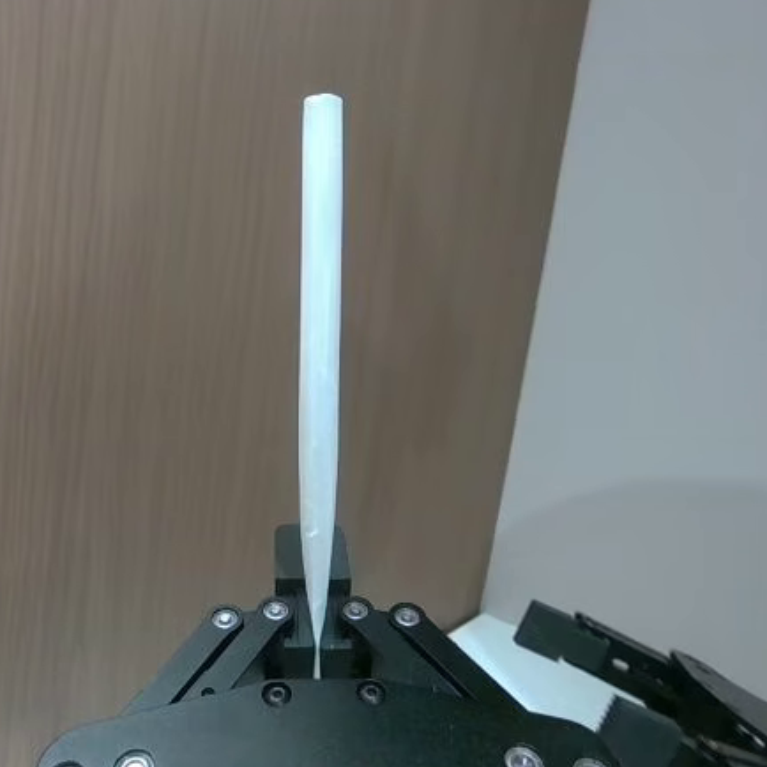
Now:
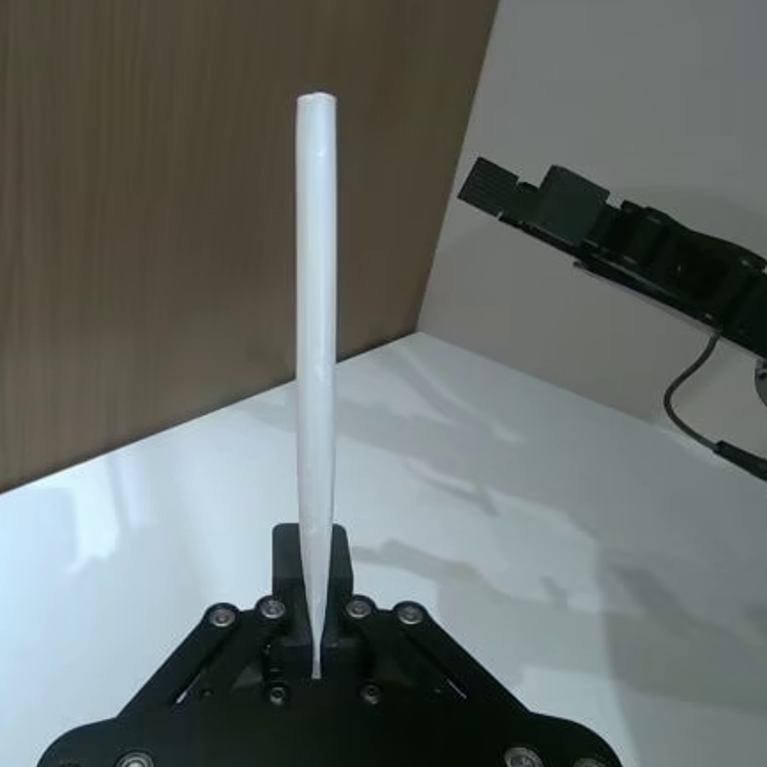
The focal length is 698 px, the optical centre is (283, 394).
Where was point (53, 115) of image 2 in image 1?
[121, 502]
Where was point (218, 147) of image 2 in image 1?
[275, 492]
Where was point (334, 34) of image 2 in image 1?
[383, 373]
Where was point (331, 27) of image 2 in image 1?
[379, 368]
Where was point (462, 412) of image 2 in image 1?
hidden
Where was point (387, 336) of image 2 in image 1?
[451, 625]
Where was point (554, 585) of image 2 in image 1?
out of view
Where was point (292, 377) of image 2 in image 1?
hidden
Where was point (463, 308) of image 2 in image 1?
[529, 592]
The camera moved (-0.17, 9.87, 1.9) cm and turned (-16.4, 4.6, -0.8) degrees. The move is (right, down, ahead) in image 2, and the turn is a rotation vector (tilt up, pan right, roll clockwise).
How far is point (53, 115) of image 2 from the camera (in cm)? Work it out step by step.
Same point in image 1: (121, 502)
Lens distortion: small
Corrected for the turn = (121, 502) rotated by (16.4, -4.6, 0.8) degrees = (61, 298)
Shift in y = 298 − 115 = 183 px
Pixels from centre = 298 − 394 = -96 px
Depth = (focal length × move down − pixels from centre × move ahead) / shift = (698 × 9.87 − (-96) × 1.9) / 183 = (6889.26 − (-182.4)) / 183 = 7071.66 / 183 = 38.6 cm
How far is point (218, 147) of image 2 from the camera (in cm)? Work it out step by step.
Same point in image 1: (275, 492)
Lens distortion: small
Corrected for the turn = (275, 492) rotated by (16.4, -4.6, 0.8) degrees = (218, 290)
Shift in y = 290 − 147 = 143 px
Pixels from centre = 290 − 394 = -104 px
Depth = (focal length × move down − pixels from centre × move ahead) / shift = (698 × 9.87 − (-104) × 1.9) / 143 = (6889.26 − (-197.6)) / 143 = 7086.86 / 143 = 49.6 cm
